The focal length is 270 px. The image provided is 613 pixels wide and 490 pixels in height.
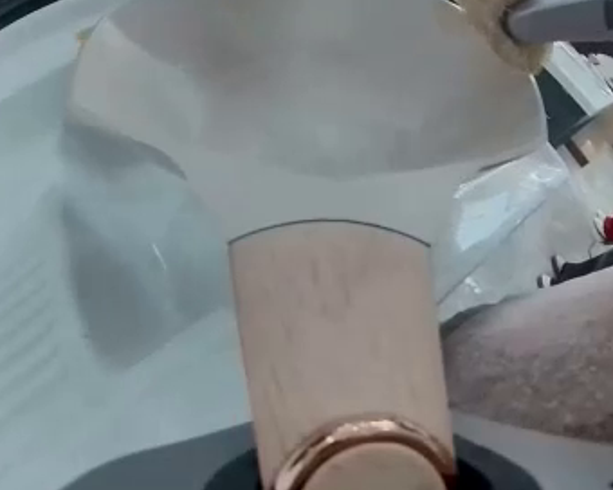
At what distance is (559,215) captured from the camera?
56.22 inches

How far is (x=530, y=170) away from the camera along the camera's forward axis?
0.219 m

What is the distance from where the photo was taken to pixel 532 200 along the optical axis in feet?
0.662

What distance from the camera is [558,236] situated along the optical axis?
1.340m

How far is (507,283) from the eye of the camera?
112.1cm

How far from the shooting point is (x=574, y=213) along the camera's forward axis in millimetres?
1484
